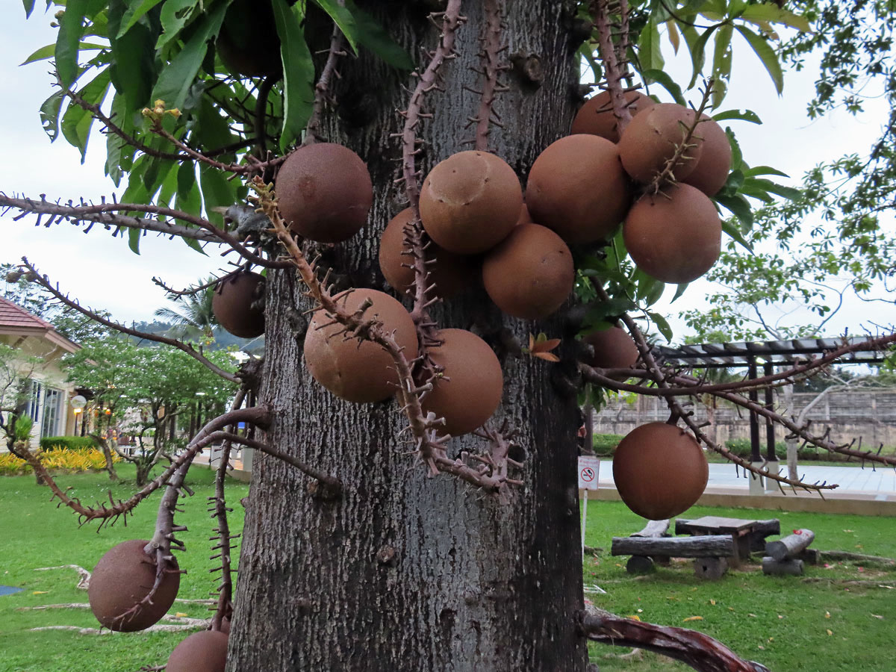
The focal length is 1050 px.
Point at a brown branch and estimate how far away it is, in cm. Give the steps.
Pixel: (125, 328)
Opposite edges: (22, 260), (238, 379)
Apparent span = sqrt((238 - 22)**2 + (379 - 260)**2) = 247 px
Actual span ~ 41.4 cm
Distance = focal length * actual span / apparent span = 1050 * 41.4 / 247 = 176.0 cm
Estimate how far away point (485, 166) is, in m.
1.491
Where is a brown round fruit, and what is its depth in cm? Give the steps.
Pixel: (354, 358)
Opposite edges: (327, 388), (397, 301)
Apparent span = sqrt((397 - 327)**2 + (388 - 301)**2) = 112 px
Actual span ~ 15.3 cm
Distance = focal length * actual span / apparent span = 1050 * 15.3 / 112 = 143.4 cm
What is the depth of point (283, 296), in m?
1.726
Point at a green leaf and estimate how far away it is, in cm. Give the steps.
Pixel: (52, 51)
Opposite edges: (22, 62), (107, 45)
Apparent span = sqrt((107 - 22)**2 + (62 - 45)**2) = 87 px
Actual span ~ 16.6 cm
Distance = focal length * actual span / apparent span = 1050 * 16.6 / 87 = 200.3 cm
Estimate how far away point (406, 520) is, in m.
1.617
